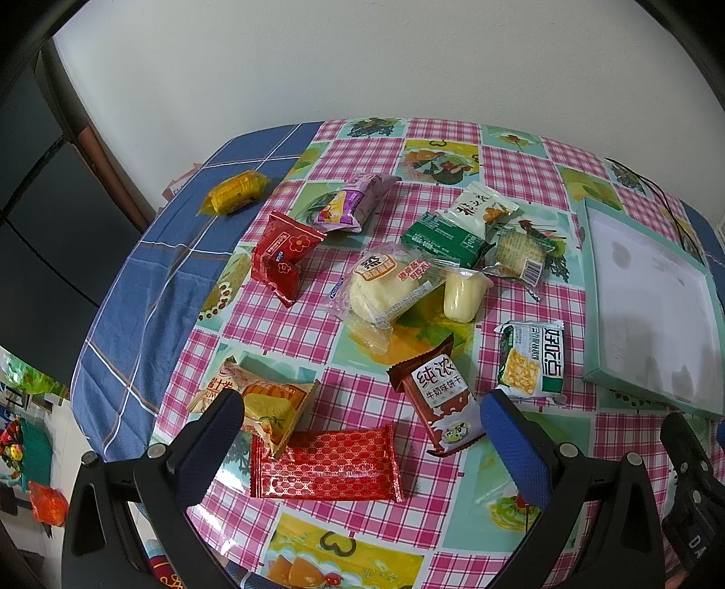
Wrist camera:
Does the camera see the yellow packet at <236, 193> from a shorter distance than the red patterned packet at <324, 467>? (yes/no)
No
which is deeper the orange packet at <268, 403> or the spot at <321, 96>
The spot at <321, 96>, by depth.
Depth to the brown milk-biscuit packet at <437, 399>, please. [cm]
It's 18.0 cm away.
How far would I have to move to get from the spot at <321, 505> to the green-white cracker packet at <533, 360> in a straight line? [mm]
Straight line: 193 mm.
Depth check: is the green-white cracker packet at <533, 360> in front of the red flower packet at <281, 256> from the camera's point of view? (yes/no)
Yes
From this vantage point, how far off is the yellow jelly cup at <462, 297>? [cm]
I'd say 21.1 cm.
